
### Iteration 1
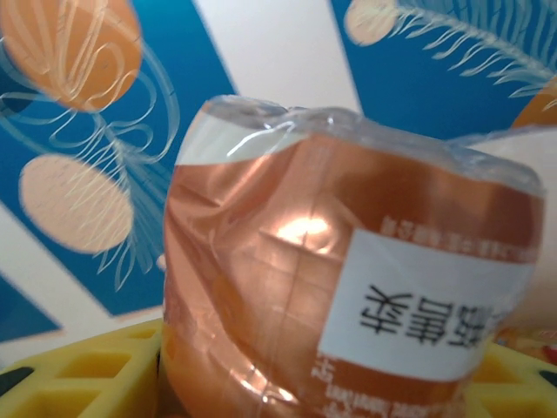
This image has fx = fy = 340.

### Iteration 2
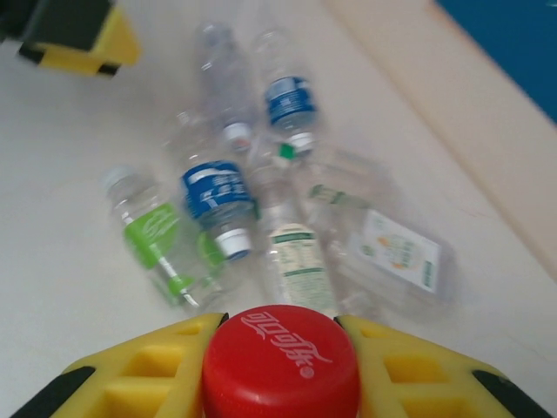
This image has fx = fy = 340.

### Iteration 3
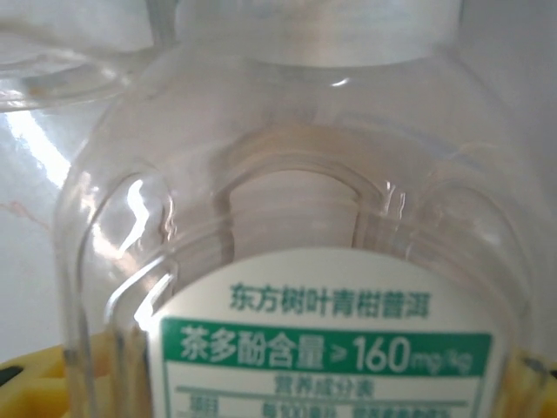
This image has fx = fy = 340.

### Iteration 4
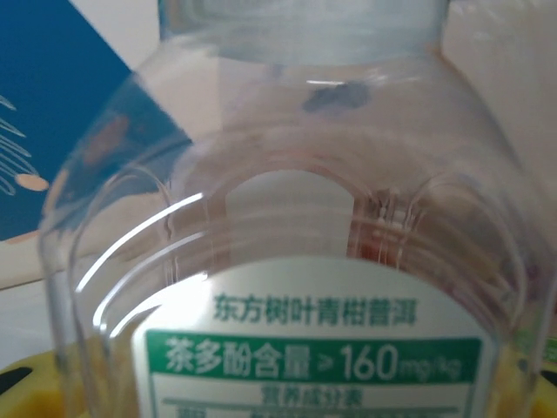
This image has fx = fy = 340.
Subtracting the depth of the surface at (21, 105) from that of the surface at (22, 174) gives 9 centimeters.
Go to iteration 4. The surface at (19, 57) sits 29 centimeters from the camera.
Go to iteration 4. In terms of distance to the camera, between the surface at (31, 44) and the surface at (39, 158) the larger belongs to the surface at (39, 158).
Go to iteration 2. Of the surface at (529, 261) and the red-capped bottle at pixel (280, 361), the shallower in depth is the red-capped bottle at pixel (280, 361).
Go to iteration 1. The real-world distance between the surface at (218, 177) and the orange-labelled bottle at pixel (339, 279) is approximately 3 centimeters.
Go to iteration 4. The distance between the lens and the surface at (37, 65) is 29 centimeters.
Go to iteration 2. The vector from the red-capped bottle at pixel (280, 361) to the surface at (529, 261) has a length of 53 centimeters.
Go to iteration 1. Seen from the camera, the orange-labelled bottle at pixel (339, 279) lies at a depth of 6 centimeters.
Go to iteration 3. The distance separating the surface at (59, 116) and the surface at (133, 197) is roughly 3 centimeters.
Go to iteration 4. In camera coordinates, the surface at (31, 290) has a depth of 66 centimeters.
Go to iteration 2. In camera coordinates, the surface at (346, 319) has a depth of 9 centimeters.
